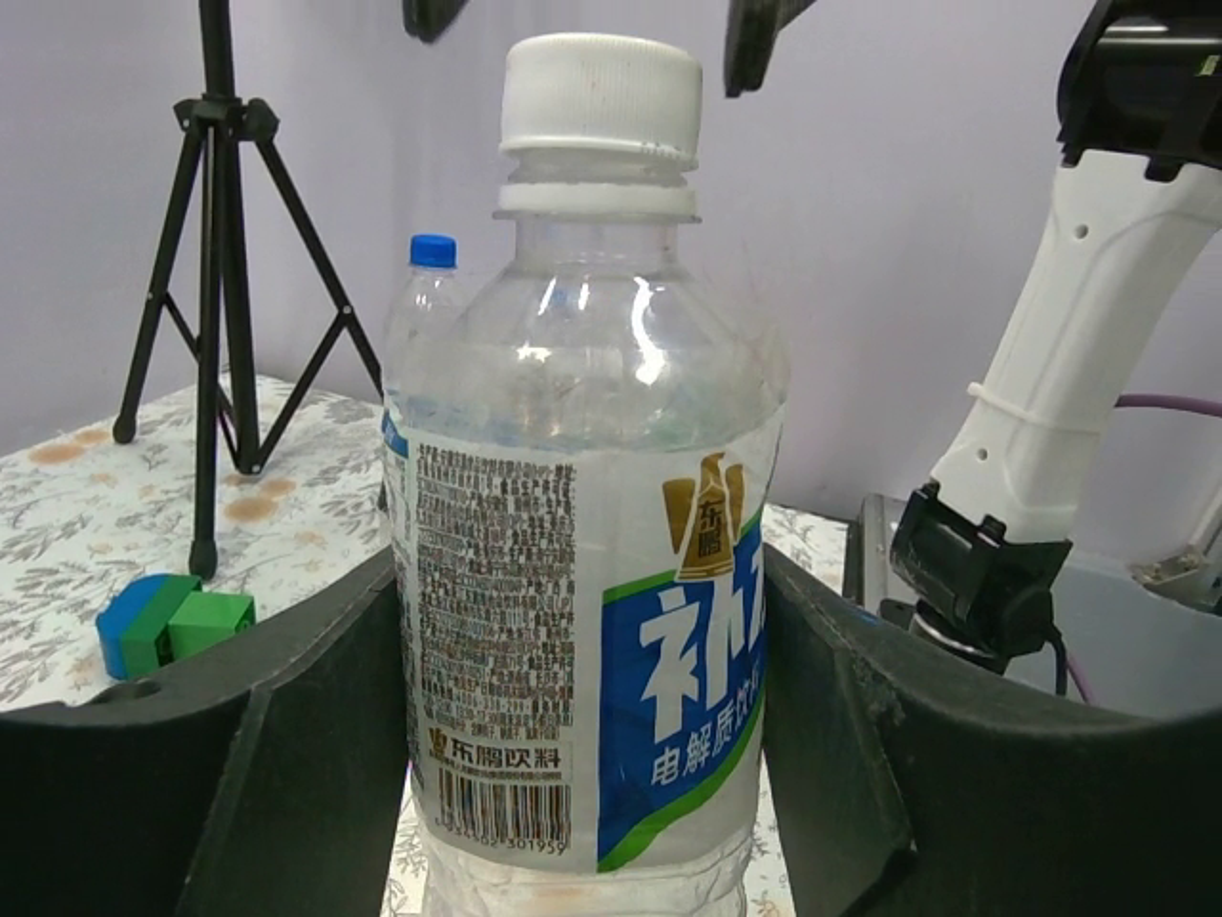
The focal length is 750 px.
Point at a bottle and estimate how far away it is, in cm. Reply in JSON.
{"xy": [592, 447], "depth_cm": 9.2}
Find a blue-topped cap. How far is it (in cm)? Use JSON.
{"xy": [430, 249], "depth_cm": 49.1}
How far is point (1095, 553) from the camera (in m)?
0.700
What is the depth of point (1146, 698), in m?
0.525
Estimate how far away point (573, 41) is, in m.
0.096
